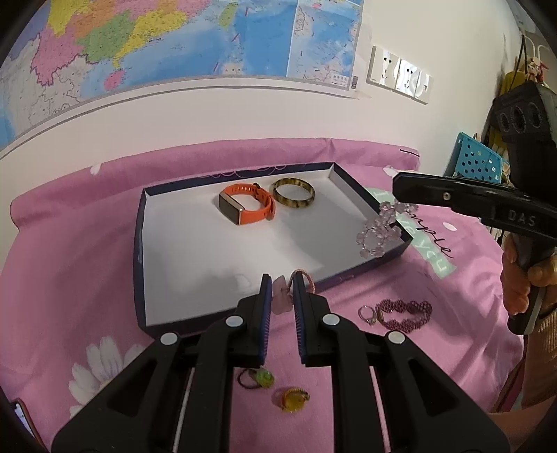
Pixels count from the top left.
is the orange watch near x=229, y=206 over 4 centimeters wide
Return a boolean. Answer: True
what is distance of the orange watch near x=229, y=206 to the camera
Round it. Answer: It's about 24 centimeters away.
